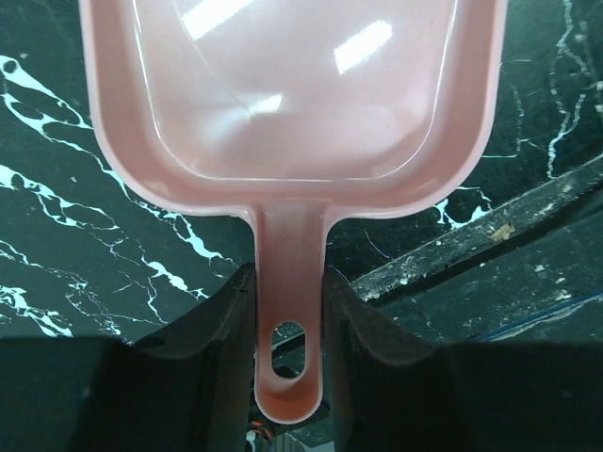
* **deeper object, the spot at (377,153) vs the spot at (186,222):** the spot at (186,222)
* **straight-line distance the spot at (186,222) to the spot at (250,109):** 0.083 metres
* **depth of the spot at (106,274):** 0.234 metres
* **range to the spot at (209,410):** 0.059 metres
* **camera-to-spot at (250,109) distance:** 0.156 metres
